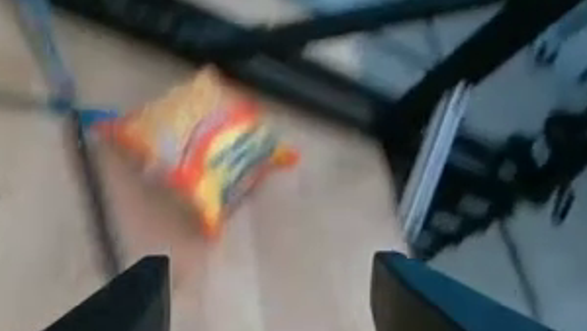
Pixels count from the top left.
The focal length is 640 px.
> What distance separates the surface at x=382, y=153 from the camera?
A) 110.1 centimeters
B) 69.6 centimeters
B
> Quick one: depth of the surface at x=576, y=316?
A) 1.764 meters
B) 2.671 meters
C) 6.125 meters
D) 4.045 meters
B
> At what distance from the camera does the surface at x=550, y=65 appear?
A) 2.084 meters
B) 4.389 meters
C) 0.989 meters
B
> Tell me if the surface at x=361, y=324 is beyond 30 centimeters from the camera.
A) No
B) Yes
B
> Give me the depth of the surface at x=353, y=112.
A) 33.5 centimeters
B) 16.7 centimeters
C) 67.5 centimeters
C
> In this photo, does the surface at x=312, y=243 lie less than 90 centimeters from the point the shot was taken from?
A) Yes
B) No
A
